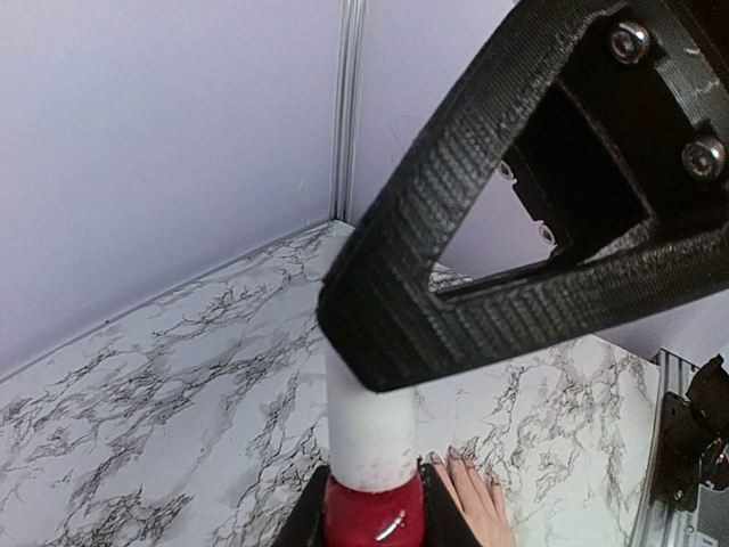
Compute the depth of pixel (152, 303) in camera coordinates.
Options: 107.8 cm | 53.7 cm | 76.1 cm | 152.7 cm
53.7 cm
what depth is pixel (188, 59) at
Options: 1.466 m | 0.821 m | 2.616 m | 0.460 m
0.460 m
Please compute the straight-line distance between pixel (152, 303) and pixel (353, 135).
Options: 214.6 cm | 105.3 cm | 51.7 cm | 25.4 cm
51.7 cm
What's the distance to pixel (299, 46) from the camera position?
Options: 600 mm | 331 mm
600 mm
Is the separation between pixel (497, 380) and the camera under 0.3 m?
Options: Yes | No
No
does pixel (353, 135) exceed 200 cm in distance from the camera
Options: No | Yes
No
